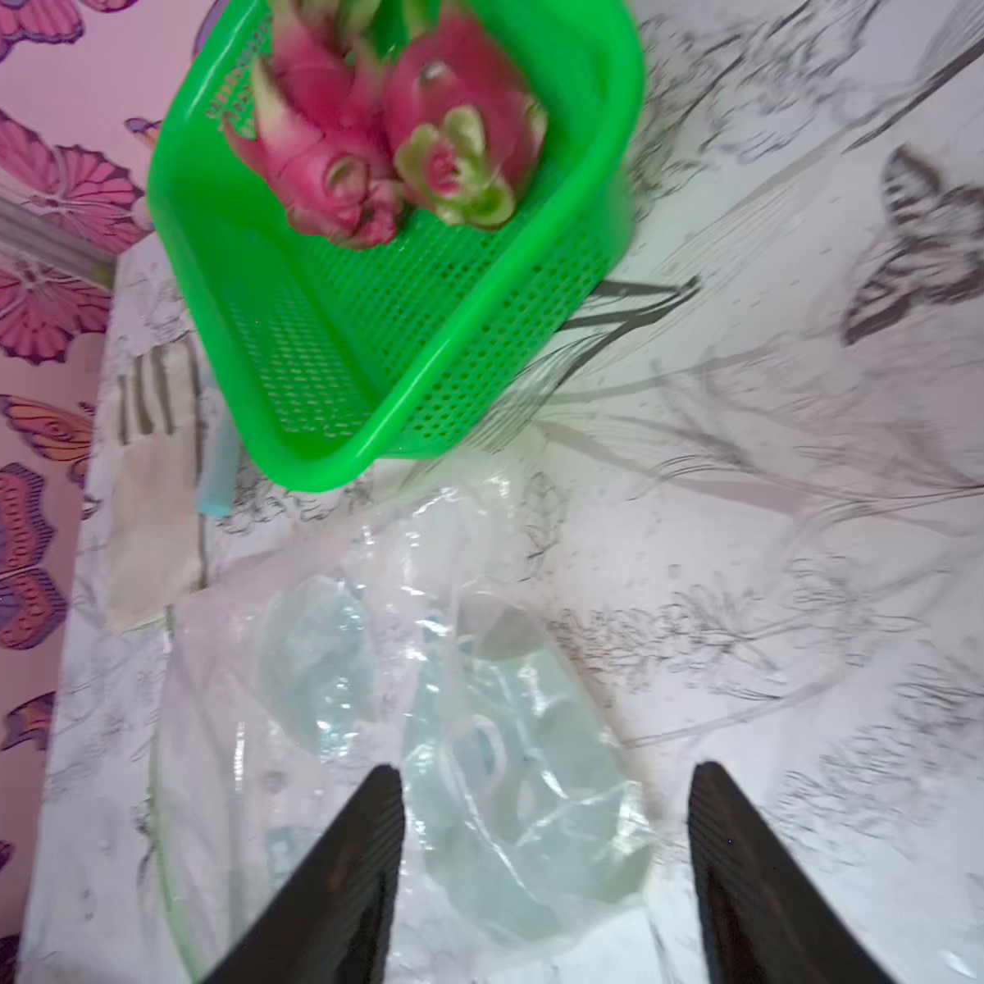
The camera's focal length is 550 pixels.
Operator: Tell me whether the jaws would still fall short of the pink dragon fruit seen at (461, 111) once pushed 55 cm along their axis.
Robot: No.
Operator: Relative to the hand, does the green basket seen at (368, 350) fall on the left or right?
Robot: Left.
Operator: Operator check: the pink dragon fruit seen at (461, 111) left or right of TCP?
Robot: Left.
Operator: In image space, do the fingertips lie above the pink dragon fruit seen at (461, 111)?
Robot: No.
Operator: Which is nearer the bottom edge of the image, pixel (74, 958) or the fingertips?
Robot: Pixel (74, 958).
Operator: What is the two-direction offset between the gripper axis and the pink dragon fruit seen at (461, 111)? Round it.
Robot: Left 0.04 m; up 0.12 m.
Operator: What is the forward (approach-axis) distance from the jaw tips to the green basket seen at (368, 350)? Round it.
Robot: ~0.34 m.
